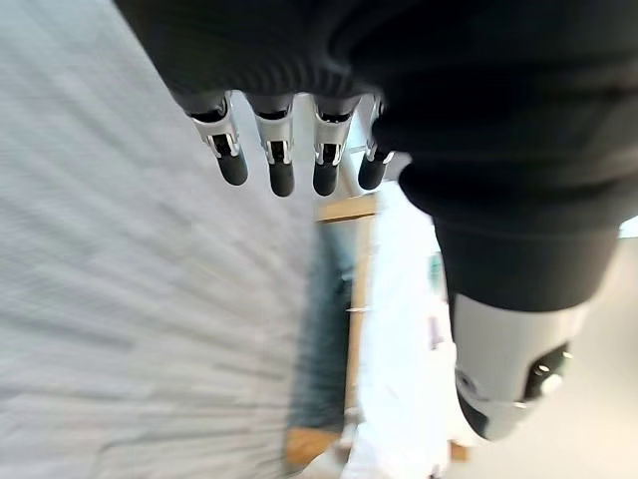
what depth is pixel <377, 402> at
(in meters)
Looks like 1.278 m.

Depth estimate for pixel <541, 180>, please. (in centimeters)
Pixel <541, 180> sits about 6.1 cm away.

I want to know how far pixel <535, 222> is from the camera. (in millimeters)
Depth: 66 mm.

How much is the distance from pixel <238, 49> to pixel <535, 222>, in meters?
Best guess: 0.077 m.

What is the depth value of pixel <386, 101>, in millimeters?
Roughly 71 mm.

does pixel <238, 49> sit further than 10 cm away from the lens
No

